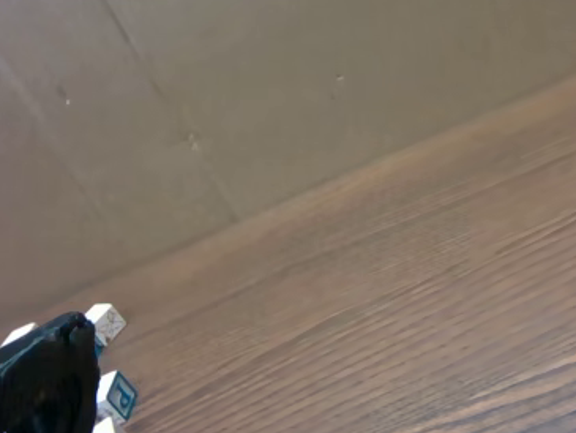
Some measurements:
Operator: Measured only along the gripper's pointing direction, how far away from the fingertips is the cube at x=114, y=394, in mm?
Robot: The remaining forward travel before the fingers are even with the cube at x=114, y=394 is 213 mm.
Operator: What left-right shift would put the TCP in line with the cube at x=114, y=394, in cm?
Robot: The horizontal offset in the image from the tool tip to the cube at x=114, y=394 is 19.9 cm left.
